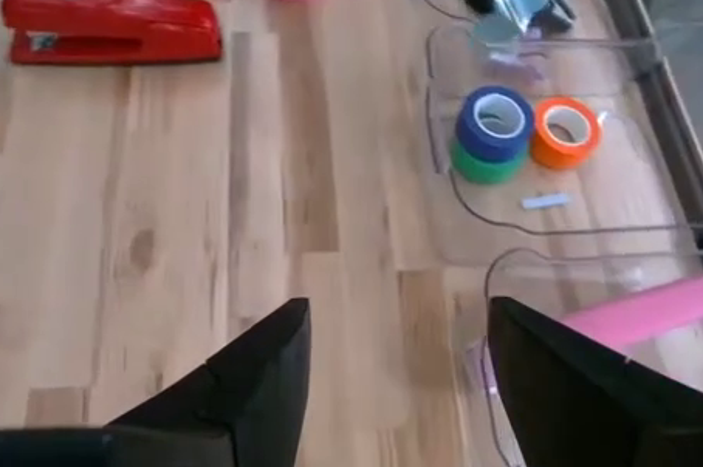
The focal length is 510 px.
Estimate how much forward motion is left before the fingertips draw even with the blue roll @ (496, 121). Give it in centimetres. Just the number. -> 33.1
Estimate how much forward motion is left before the fingertips draw even with the green roll @ (482, 173). Give it in centimetres. Just the number. -> 32.9
sideways move needed to align with the blue roll @ (496, 121)? Give it in centimetres. Just the number. Positive means right. -> 10.5
